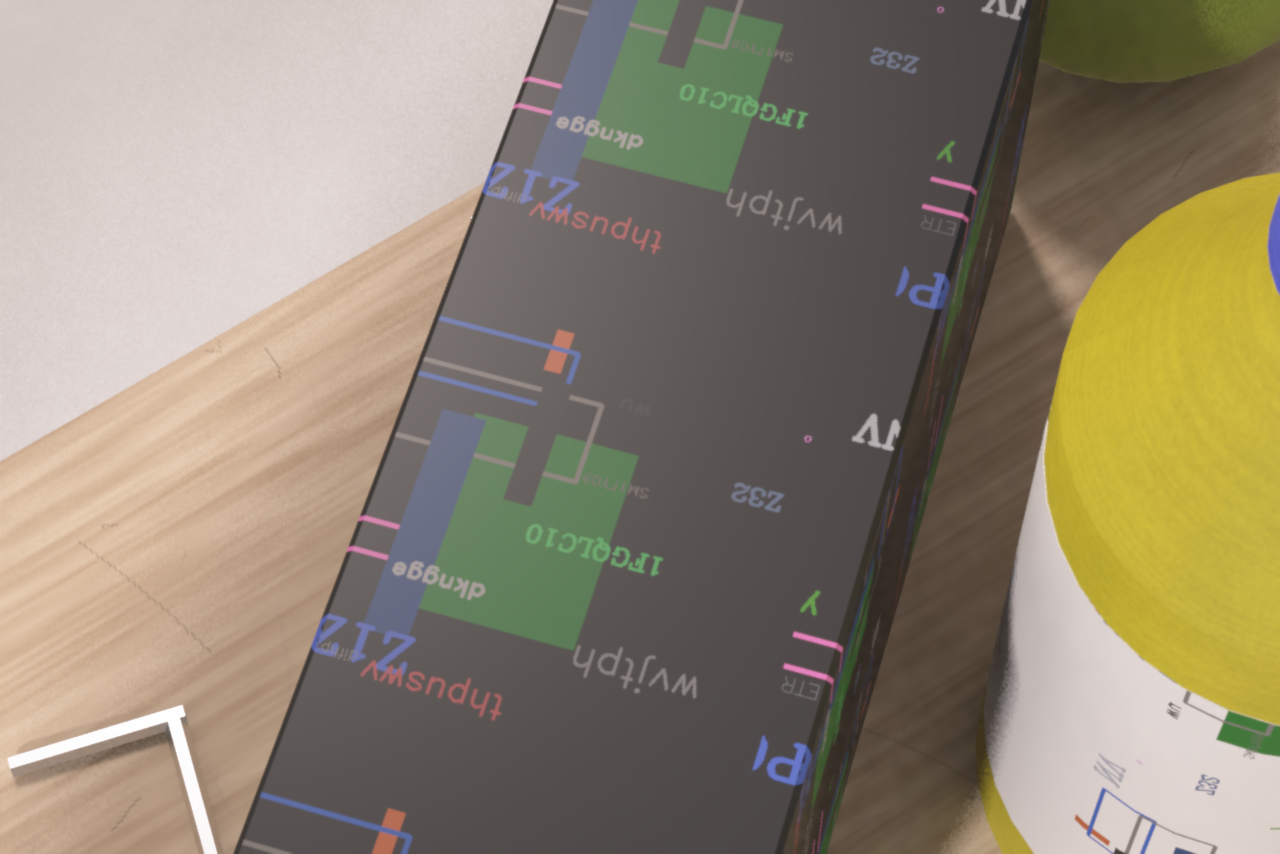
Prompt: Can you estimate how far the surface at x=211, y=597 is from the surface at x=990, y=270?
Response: 5.1 inches.

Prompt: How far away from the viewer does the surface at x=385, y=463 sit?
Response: 15.0 inches.

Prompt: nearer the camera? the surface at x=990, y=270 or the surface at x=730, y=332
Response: The surface at x=730, y=332.

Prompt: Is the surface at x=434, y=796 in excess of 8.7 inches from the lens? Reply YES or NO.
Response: YES.

